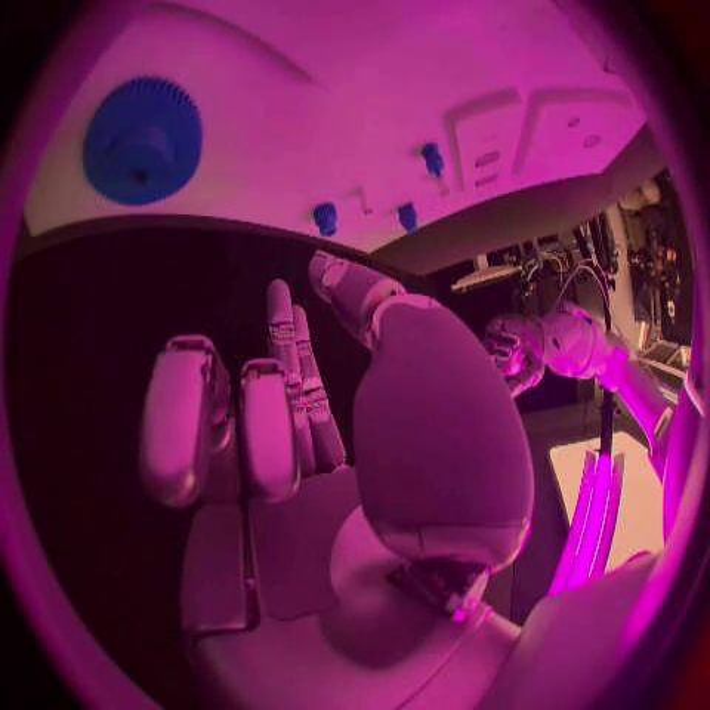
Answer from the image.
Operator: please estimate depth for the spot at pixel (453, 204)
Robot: 20.4 centimeters
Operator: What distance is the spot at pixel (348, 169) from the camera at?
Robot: 12.4 centimeters
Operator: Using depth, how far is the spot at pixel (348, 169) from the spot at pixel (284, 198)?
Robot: 5.3 centimeters
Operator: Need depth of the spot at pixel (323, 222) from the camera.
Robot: 16.4 centimeters
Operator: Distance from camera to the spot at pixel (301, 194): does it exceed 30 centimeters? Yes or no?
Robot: No
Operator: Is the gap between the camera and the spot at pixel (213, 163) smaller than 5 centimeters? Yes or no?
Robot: No
